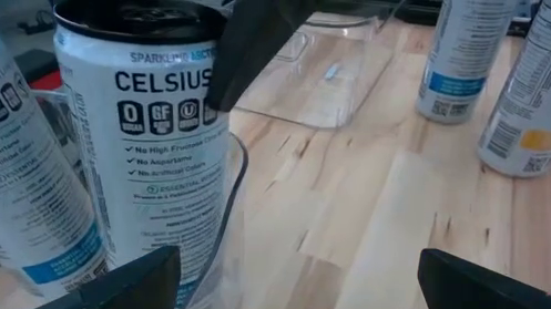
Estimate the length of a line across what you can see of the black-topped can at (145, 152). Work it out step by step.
True size ~ 5.2 cm
Opposite edges: (83, 154), (227, 150)
Apparent size = sqrt((227 - 83)**2 + (154 - 150)**2) = 144 px
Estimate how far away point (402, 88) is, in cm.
41.3
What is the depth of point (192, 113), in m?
0.117
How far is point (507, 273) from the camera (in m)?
0.239
